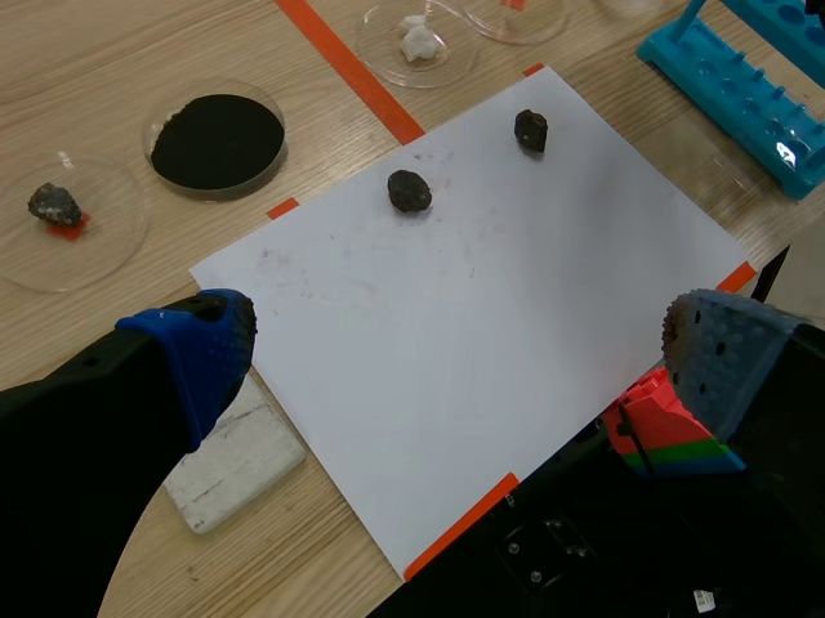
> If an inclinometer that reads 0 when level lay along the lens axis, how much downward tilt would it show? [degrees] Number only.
67
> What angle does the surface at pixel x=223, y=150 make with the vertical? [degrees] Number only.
89
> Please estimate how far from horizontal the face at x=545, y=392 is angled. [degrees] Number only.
0
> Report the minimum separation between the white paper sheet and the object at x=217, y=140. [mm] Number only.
28
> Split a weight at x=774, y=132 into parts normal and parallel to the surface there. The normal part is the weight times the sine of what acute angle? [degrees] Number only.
86
